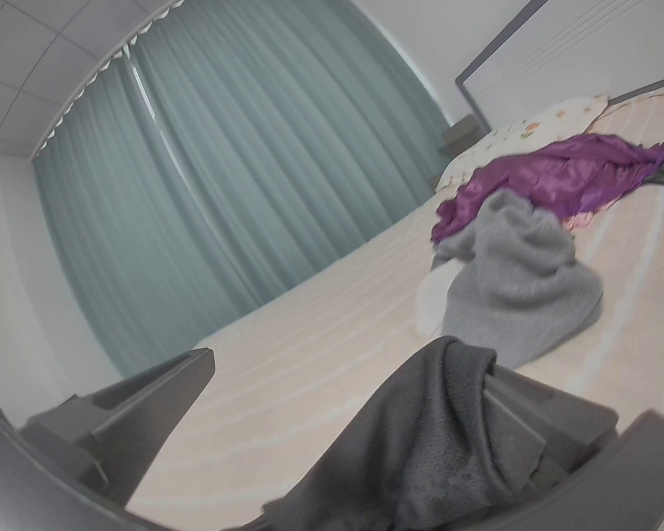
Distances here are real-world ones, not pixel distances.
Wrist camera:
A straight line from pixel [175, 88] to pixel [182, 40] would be forty-six centimetres long.
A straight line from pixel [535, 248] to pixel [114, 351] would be two hundred sixty-five centimetres long.
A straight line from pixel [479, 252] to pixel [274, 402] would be thirty-five centimetres long.
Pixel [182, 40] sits one hundred eight centimetres from the camera.
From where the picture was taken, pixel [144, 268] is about one hundred forty-three centimetres away.
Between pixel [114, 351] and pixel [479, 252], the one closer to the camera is pixel [479, 252].
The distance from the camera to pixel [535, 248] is eighteen centimetres.
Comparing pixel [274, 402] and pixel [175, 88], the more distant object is pixel [175, 88].
